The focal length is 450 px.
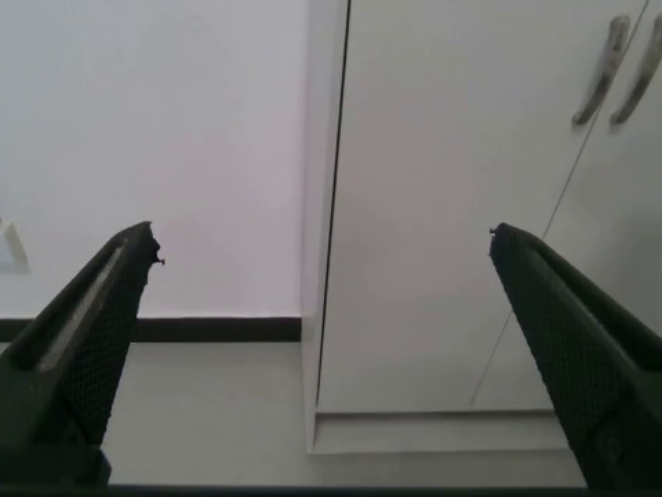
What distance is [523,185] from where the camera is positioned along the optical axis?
1.486ft

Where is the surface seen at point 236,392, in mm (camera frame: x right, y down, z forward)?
(-168, 254, 779)

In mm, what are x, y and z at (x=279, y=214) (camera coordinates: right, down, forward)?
(-85, -55, 721)

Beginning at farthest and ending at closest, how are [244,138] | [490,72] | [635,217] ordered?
1. [244,138]
2. [635,217]
3. [490,72]

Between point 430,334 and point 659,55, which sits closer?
point 659,55

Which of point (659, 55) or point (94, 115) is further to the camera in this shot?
point (94, 115)

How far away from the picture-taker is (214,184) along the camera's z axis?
0.68 meters

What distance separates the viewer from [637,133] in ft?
1.43

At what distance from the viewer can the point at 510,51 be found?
1.227 feet

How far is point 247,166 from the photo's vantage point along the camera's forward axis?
2.193 ft

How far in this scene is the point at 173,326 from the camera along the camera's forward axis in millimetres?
817

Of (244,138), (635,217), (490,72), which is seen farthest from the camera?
(244,138)

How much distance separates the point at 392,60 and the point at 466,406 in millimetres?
528

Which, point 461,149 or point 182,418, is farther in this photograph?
point 182,418

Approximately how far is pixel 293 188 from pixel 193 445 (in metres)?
0.45

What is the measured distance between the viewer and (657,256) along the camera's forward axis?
530mm

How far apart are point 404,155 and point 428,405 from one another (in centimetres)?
41.3

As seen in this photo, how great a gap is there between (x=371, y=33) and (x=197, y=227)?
46.4 centimetres

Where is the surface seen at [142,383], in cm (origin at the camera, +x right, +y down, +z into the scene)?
(-33.8, 24.1, 77.3)

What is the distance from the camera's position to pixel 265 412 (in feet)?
2.50

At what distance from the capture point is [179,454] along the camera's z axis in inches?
27.30

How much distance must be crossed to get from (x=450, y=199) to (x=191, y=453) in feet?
1.85

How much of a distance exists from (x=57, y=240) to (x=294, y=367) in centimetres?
46.5
